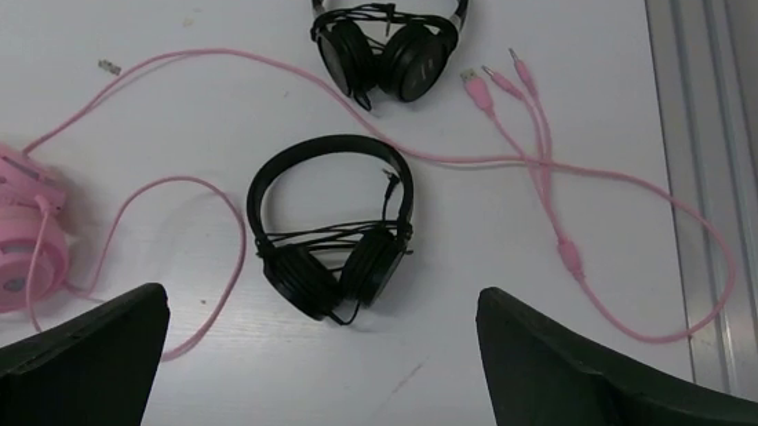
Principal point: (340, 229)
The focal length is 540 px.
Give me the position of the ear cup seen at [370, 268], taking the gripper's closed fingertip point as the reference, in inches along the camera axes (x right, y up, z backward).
(1.2, -0.5, -11.3)
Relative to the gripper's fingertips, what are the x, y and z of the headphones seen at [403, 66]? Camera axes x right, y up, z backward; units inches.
(2.4, 6.4, -12.9)
